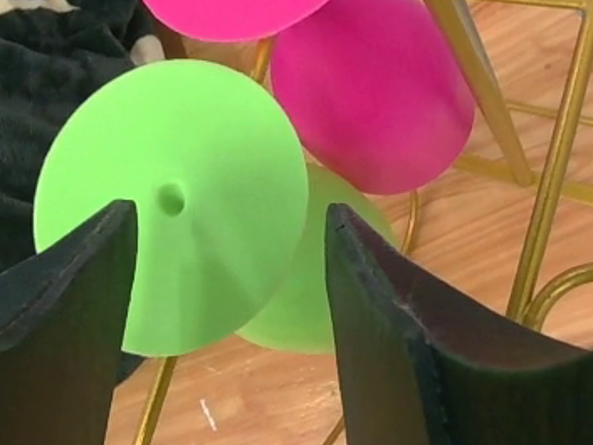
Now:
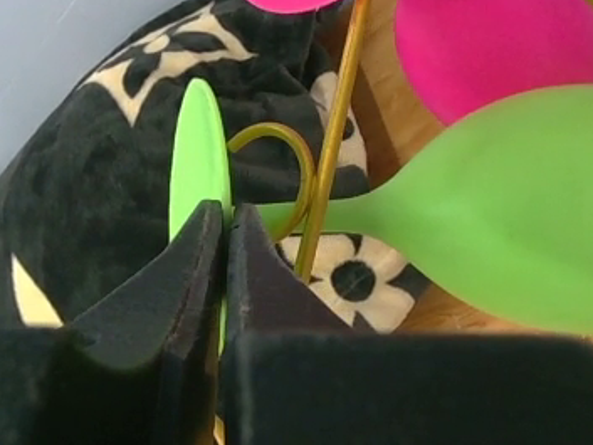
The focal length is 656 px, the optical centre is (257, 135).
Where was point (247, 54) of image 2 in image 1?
[68, 6]
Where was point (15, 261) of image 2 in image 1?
out of view
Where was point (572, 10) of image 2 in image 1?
[426, 48]
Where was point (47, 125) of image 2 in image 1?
out of view
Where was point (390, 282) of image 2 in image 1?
hidden
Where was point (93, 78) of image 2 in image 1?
out of view
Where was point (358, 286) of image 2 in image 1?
hidden
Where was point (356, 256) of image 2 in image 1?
hidden
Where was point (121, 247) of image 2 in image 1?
out of view
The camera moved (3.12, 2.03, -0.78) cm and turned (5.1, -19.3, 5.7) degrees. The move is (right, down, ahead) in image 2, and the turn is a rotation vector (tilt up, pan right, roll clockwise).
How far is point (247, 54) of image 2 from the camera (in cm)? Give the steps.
In image 1: (68, 6)
Lens distortion: small
With the camera's turn undone = (68, 6) rotated by (-5.1, 19.3, -5.7) degrees = (286, 78)
Parallax in x = 286 − 247 = 39 px
Pixels from centre = 286 − 257 = 29 px
Depth = (focal length × move right − pixels from centre × move ahead) / parallax = (656 × 3.12 − 29 × (-0.78)) / 39 = (2046.72 − (-22.62)) / 39 = 2069.34 / 39 = 53.1 cm
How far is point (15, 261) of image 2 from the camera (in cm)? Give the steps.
In image 1: out of view, so can't triangulate
Depth ≈ 50.2 cm
